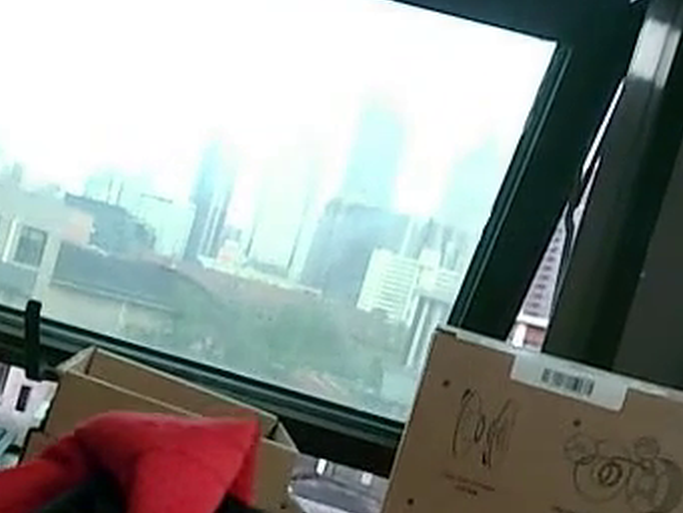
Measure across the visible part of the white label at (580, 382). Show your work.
Real span: about 6.9 cm
Edge pixels: (513, 363), (625, 396)
Apparent span = sqrt((625 - 513)^2 + (396 - 363)^2) = 117 px
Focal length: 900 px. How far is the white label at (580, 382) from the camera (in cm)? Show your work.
Distance from the camera = focal length * real span / apparent span = 900 * 6.9 / 117 = 53.1 cm
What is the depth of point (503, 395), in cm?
56.0
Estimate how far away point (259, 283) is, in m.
0.840
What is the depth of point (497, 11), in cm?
72.5
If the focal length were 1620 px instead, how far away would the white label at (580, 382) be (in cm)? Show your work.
Distance from the camera = focal length * real span / apparent span = 1620 * 6.9 / 117 = 95.5 cm
